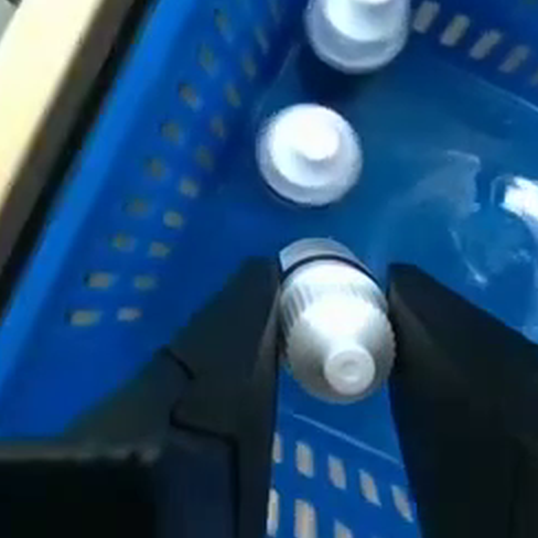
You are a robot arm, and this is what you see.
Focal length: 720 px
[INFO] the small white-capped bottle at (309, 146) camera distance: 11.9 centimeters.
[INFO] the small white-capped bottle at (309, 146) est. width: 1.8 centimeters.
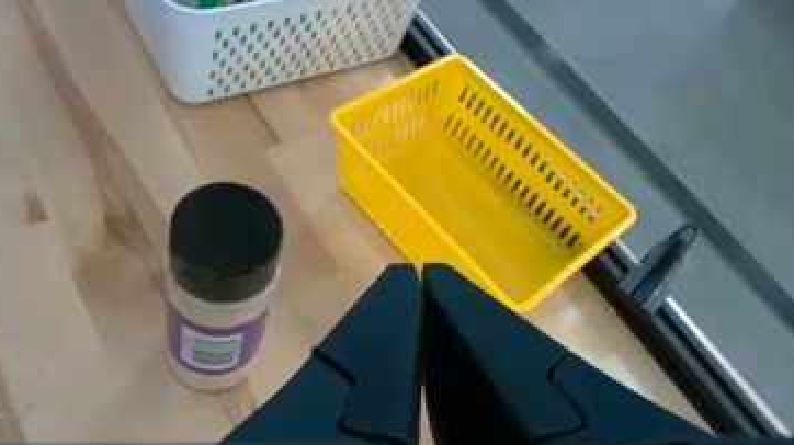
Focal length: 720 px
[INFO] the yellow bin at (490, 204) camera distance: 45.5 centimeters.
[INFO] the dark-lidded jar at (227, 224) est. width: 4.2 centimeters.
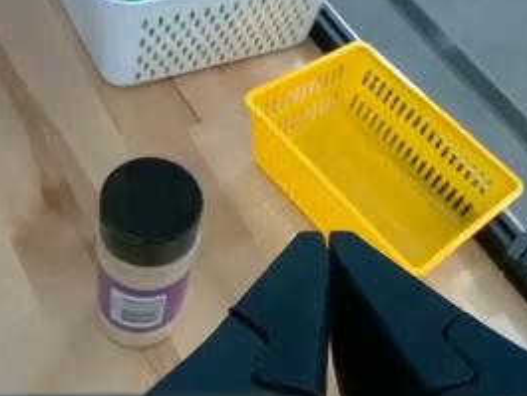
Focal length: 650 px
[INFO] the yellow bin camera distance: 45.5 centimeters.
